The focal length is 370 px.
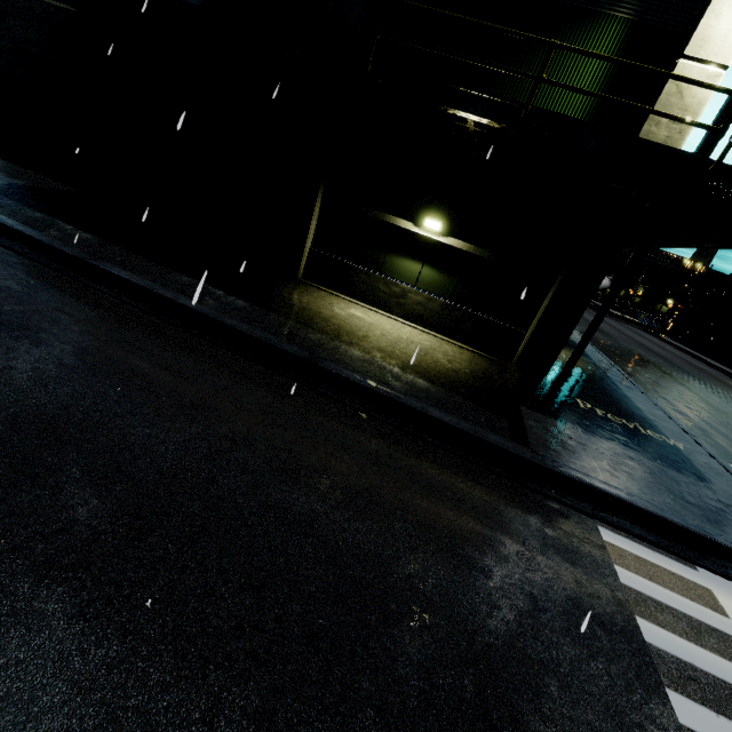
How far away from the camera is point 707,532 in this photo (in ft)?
18.0

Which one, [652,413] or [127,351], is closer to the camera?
[127,351]

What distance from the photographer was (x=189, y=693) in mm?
2254

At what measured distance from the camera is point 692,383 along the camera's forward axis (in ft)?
65.7

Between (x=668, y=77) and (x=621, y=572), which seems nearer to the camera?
(x=621, y=572)

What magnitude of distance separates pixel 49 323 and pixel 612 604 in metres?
8.07

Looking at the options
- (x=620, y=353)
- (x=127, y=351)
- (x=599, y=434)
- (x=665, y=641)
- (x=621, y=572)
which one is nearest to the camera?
(x=665, y=641)

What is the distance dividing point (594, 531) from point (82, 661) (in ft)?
18.7

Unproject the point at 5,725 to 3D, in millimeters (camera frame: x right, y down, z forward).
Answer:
(-1886, 1880, 1913)

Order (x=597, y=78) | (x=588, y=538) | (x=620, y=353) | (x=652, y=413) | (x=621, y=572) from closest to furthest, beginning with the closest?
(x=621, y=572) < (x=588, y=538) < (x=597, y=78) < (x=652, y=413) < (x=620, y=353)

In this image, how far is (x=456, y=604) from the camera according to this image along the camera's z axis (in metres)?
3.39

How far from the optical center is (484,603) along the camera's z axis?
3.50m

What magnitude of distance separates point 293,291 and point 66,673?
9153mm

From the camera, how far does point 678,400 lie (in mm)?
14797

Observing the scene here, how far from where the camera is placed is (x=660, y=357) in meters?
26.2

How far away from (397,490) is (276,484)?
1.49 metres

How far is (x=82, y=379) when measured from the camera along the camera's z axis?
447 cm

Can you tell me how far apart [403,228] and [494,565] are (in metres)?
9.00

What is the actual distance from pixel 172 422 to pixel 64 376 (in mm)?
1451

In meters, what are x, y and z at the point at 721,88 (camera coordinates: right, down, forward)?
(5.36, -4.19, 5.52)

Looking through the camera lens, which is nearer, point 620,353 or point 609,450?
point 609,450

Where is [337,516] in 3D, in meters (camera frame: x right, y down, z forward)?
(-0.30, 1.59, 3.86)

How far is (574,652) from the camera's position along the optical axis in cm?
335
